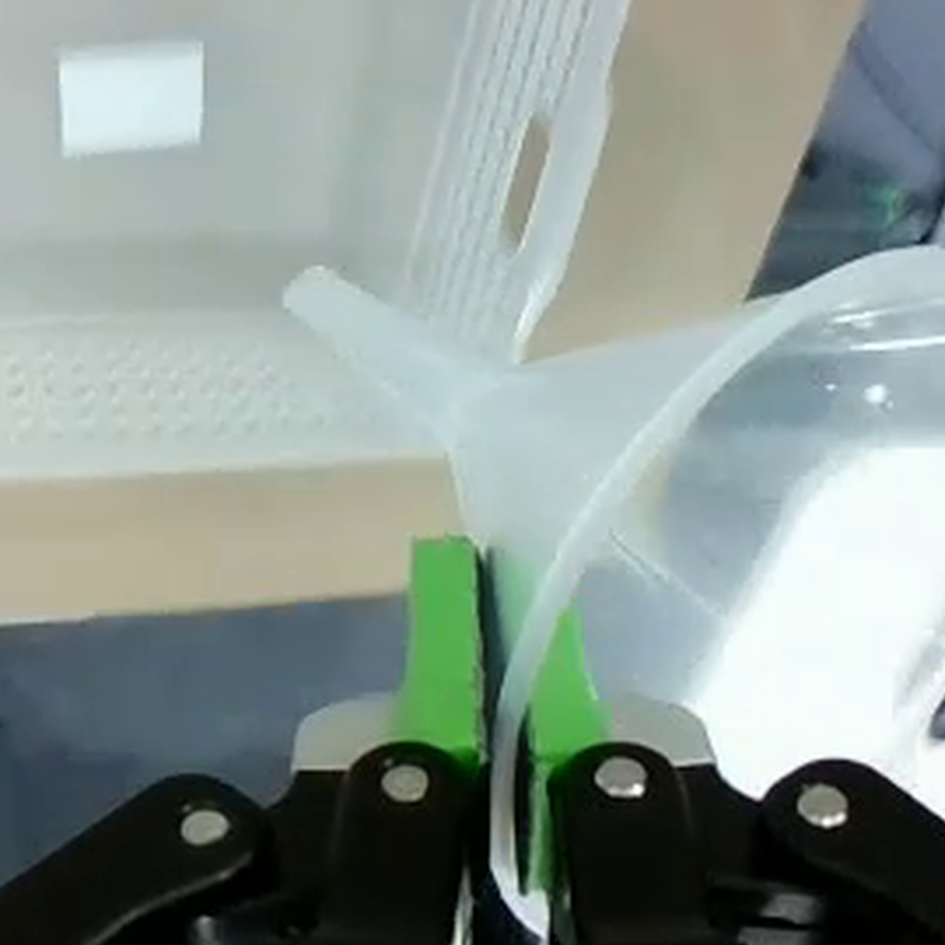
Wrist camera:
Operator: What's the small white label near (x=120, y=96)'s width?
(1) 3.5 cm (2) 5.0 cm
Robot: (2) 5.0 cm
